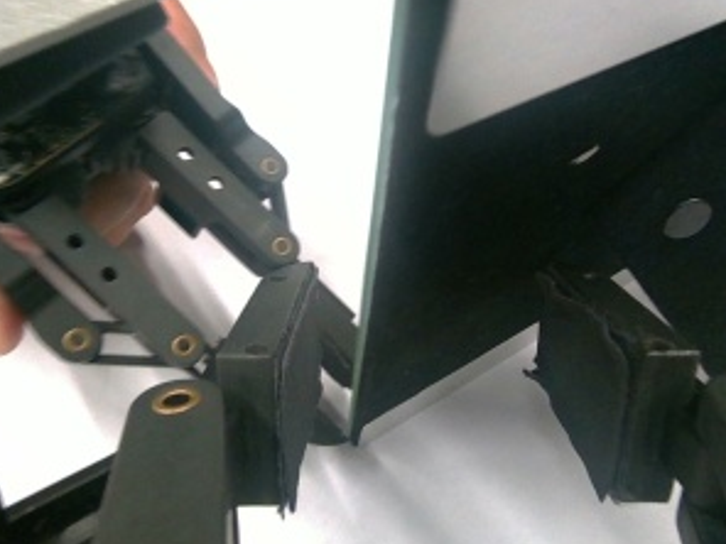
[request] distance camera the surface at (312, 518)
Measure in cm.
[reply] Around 14.6 cm.
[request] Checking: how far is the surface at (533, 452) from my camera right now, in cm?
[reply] Around 15.3 cm.
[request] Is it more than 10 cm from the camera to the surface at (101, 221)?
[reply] Yes.
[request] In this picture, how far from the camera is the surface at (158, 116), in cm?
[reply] Around 13.6 cm.
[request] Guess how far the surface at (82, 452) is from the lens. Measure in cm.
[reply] Around 16.2 cm.
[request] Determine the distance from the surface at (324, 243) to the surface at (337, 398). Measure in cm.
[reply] Around 6.6 cm.
